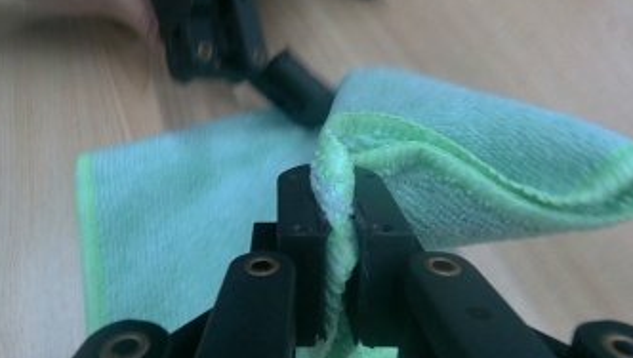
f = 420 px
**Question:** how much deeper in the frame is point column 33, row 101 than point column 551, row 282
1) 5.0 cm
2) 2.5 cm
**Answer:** 1)

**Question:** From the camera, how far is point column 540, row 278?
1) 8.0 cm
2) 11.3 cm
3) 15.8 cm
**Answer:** 3)

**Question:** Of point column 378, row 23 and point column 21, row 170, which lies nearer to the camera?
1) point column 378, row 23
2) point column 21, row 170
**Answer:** 2)

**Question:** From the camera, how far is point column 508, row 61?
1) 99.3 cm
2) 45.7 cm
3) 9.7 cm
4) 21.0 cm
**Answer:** 4)

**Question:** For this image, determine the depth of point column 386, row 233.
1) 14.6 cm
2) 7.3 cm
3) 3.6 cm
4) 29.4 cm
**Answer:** 2)

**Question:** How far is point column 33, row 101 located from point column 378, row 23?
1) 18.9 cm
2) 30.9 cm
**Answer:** 1)

